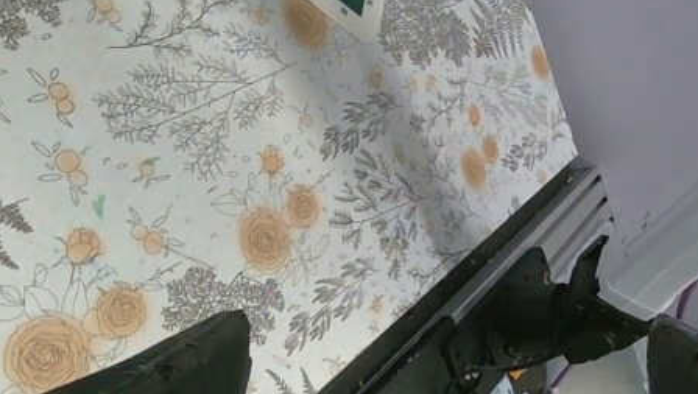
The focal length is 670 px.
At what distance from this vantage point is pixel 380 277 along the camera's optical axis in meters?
0.519

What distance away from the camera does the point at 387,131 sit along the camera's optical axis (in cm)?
55.4

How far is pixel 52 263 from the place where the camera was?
0.354 m

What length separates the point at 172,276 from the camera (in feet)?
1.304

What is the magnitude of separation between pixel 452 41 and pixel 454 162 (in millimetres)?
122

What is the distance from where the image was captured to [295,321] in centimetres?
45.3

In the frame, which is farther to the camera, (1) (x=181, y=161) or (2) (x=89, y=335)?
(1) (x=181, y=161)

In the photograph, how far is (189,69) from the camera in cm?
43.2

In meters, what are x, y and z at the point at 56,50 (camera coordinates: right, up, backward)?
(-0.149, 0.075, -0.378)

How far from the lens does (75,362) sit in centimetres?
35.2

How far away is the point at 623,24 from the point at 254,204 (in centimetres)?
52.5

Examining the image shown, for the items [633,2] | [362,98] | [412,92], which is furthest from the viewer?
[633,2]

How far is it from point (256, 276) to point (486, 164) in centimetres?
30.4

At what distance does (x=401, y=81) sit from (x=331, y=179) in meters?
0.130

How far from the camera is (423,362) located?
53.3 cm

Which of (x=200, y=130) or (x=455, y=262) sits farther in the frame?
(x=455, y=262)

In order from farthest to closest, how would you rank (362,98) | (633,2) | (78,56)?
(633,2) > (362,98) > (78,56)

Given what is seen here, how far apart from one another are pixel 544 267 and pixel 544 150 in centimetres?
14.4

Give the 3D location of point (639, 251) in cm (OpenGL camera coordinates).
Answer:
(20.5, -3.8, -44.7)

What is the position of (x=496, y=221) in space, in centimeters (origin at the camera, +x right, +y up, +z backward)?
(14.6, -2.5, -65.0)

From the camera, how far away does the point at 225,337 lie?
0.135 metres

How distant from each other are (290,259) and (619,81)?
0.517 metres

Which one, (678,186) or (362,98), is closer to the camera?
(678,186)
